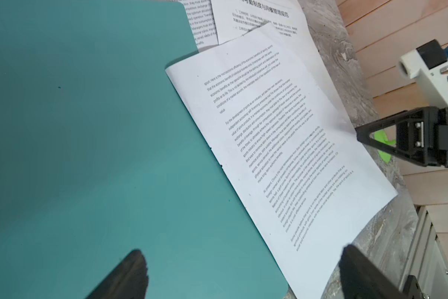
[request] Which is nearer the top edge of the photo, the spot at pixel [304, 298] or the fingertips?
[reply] The fingertips.
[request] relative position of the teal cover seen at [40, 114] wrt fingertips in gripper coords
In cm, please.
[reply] Left: 13.5 cm; up: 1.3 cm; forward: 9.1 cm.
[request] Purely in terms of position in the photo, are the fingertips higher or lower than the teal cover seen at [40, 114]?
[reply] Lower.
